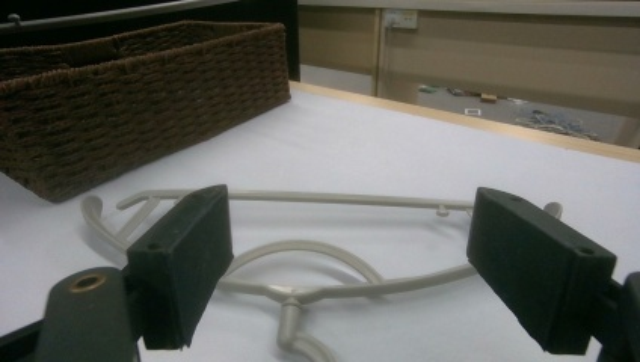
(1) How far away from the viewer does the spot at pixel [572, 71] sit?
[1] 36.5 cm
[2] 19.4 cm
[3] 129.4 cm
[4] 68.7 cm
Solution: [3] 129.4 cm
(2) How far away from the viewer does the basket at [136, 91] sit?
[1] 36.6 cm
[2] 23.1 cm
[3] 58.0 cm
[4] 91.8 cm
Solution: [1] 36.6 cm
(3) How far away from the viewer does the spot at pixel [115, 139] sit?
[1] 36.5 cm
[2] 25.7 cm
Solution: [1] 36.5 cm
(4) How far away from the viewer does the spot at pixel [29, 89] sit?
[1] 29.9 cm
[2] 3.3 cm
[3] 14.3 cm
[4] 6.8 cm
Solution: [1] 29.9 cm
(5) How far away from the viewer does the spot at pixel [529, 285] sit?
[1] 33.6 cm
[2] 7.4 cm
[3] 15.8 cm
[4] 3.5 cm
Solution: [2] 7.4 cm
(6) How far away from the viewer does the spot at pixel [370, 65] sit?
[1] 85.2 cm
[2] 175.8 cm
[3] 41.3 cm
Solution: [2] 175.8 cm
